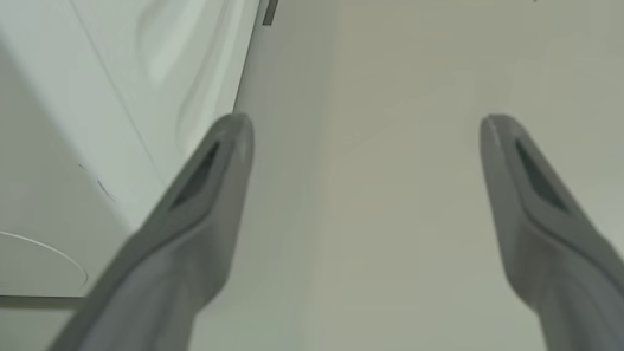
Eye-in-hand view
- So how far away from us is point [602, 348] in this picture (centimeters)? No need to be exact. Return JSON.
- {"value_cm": 7}
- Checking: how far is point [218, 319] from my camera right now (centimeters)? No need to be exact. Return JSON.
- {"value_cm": 49}
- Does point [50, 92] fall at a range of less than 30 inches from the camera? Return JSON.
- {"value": true}
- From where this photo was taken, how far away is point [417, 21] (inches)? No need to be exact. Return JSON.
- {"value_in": 27}
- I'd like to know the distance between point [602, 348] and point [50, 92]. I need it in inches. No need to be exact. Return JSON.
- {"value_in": 11}
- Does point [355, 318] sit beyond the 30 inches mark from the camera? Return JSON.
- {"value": false}
